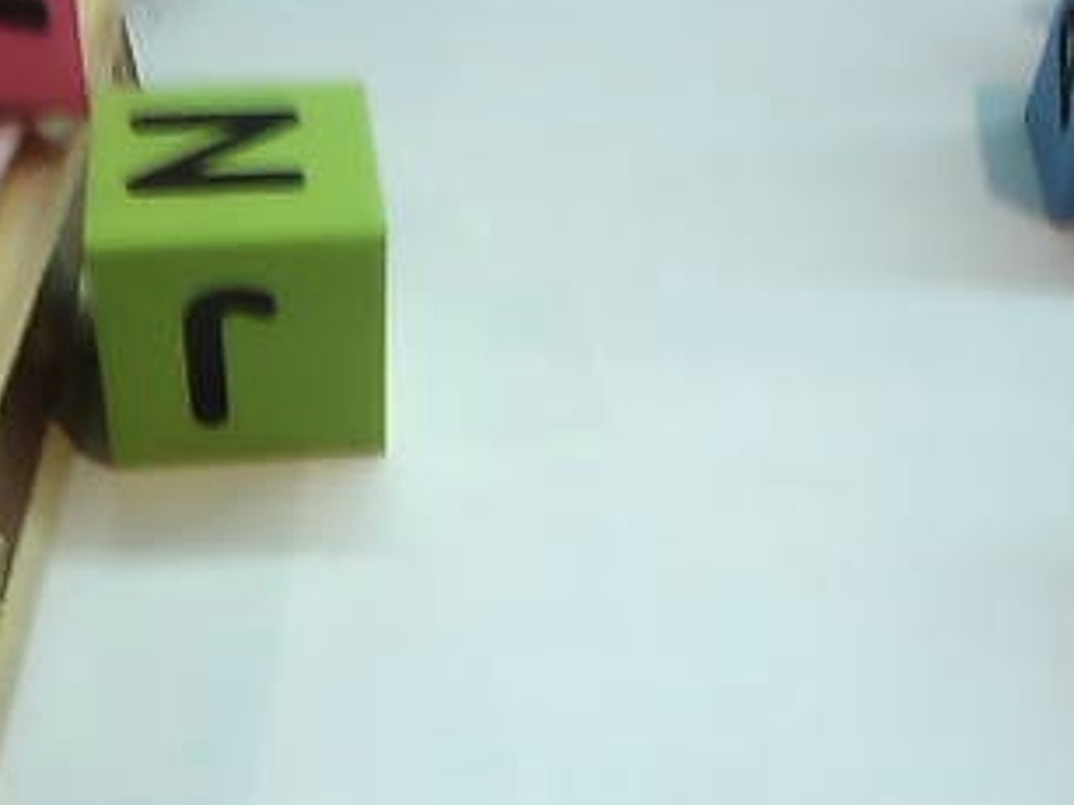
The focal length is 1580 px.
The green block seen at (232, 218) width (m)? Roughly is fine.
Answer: 0.05
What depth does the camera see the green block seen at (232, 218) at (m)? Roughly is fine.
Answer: 0.26
